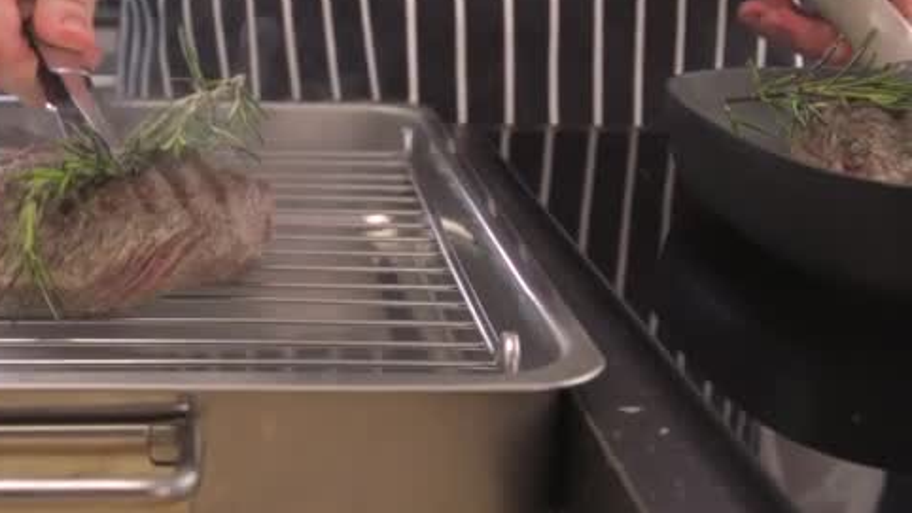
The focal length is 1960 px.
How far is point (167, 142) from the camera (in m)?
1.043
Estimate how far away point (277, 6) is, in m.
1.350
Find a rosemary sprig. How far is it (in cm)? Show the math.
Position in the image: (137, 154)
Endpoints: (19, 229), (243, 86)
Size in pixels = √((243 − 19)² + (229 − 86)²) = 266 px
Real size ≈ 14.2 cm
Distance from the camera = focal length × real size ÷ size in pixels = 1960 × 14.2 ÷ 266 = 104.6 cm
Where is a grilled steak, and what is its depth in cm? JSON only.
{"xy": [87, 237], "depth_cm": 96.8}
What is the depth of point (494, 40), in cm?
134.3
